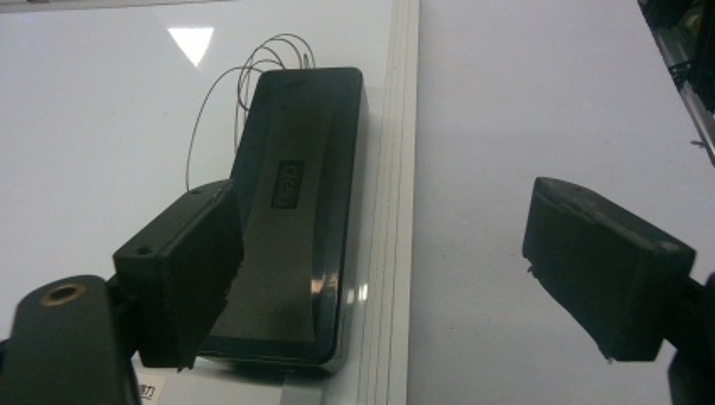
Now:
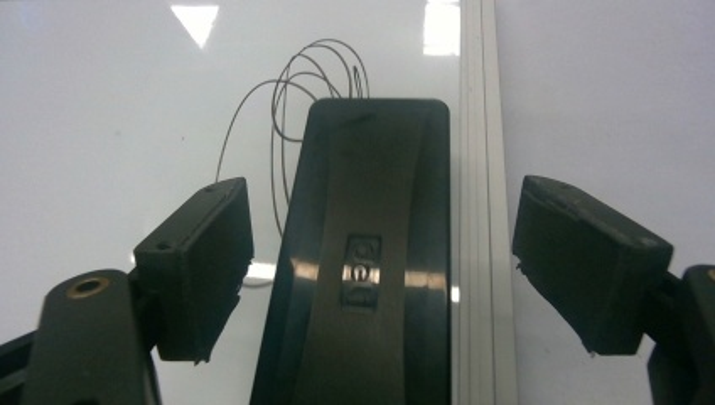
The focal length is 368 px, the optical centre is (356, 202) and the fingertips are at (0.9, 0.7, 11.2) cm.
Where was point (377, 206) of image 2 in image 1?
[303, 141]
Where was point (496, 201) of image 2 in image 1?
[406, 163]
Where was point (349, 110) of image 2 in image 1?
[288, 77]
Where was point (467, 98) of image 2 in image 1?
[392, 74]
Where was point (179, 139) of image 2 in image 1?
[162, 114]
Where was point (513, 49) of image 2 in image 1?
[434, 37]
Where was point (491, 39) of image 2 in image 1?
[414, 28]
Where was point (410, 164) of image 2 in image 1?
[330, 112]
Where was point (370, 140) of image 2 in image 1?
[302, 98]
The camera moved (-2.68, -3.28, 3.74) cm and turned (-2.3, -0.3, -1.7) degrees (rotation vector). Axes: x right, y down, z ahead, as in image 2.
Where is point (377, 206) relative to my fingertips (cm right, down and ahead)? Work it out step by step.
In image 1: (303, 141)
Lens distortion: small
Without the rotation = (303, 141) rotated by (2.3, 0.3, 1.7) degrees = (307, 124)
Shift in y = 124 - 206 = -82 px
Pixels from centre = 124 - 202 = -78 px
Depth = (focal length * move down - pixels from centre * move ahead) / shift = (368 * (-3.28) - (-78) * 3.74) / (-82) = (-1207.04 - (-291.72)) / (-82) = -915.32 / (-82) = 11.2 cm
Right of the camera = (x - centre x) * depth / focal length = (377 - 356) * 11.2 / 368 = 0.6 cm
Down from the camera = (y - centre y) * depth / focal length = (206 - 202) * 11.2 / 368 = 0.1 cm
From the fingertips = (right, down, depth) - fingertips = (0.6, 0.1, 11.2) - (0.9, 0.7, 11.2) = (-0.3, -0.6, 0.0) cm
Between the fingers? yes
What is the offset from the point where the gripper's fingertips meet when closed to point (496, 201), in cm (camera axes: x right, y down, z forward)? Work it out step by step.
In image 1: (406, 163)
Lens distortion: small
Without the rotation = (406, 163) rotated by (2.3, 0.3, 1.7) degrees = (410, 149)
Shift in x = 410 - 496 = -86 px
Pixels from centre = 410 - 356 = 54 px
Depth = (focal length * move right - pixels from centre * move ahead) / shift = (368 * (-2.68) - 54 * 3.74) / (-86) = (-986.24 - 201.96) / (-86) = -1188.2 / (-86) = 13.8 cm
Right of the camera = (x - centre x) * depth / focal length = (496 - 356) * 13.8 / 368 = 5.2 cm
Down from the camera = (y - centre y) * depth / focal length = (201 - 202) * 13.8 / 368 = 0.0 cm
From the fingertips = (right, down, depth) - fingertips = (5.2, 0.0, 13.8) - (0.9, 0.7, 11.2) = (4.3, -0.7, 2.6) cm
Between the fingers? no
